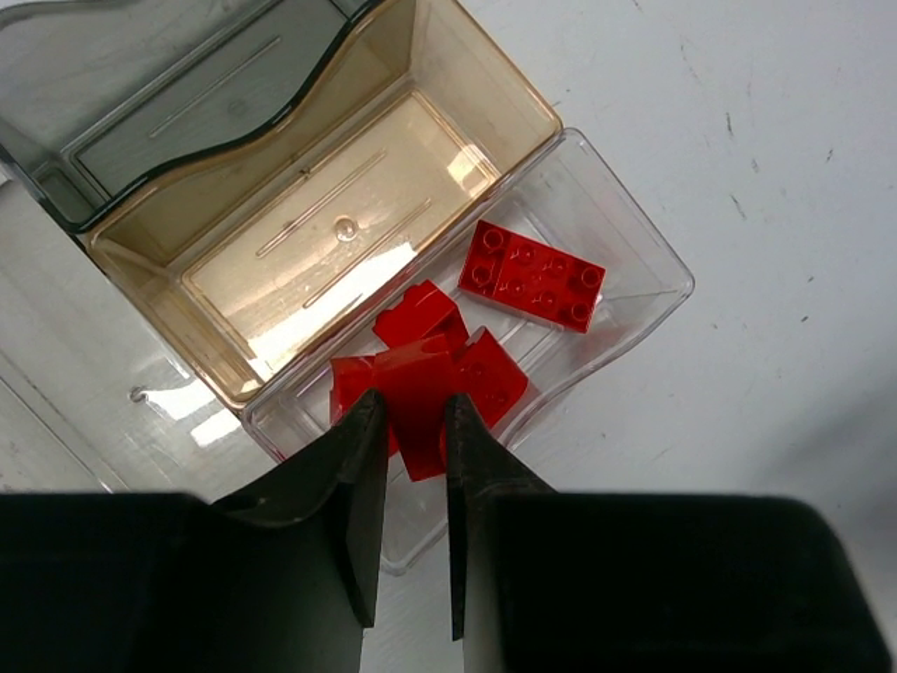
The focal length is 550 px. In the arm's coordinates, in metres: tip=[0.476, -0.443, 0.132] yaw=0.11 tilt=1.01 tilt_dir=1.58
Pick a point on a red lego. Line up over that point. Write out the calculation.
Red lego: pixel (422, 422)
Going straight down, the gripper lands at: (418, 403)
Error right in the image ≈ 0.000 m
Error up in the image ≈ -0.005 m
Image right, in the arm's axes = (cos(yaw), sin(yaw)) = (cos(0.11), sin(0.11)) = (0.994, 0.110)
Image up, in the arm's axes = (-sin(yaw), cos(yaw)) = (-0.110, 0.994)
Move = error right × image right + error up × image up = 0.000 × (0.994, 0.110) + (-0.005) × (-0.110, 0.994) = (0.001, -0.005) m
Target = tip + move = (0.476, -0.443) + (0.001, -0.005) = (0.477, -0.448) m
Distance to move = √(0.001² + (-0.005)²) = 0.005 m
Lined up before moving (within 0.02 m)? 0.005 < 0.02, so yes
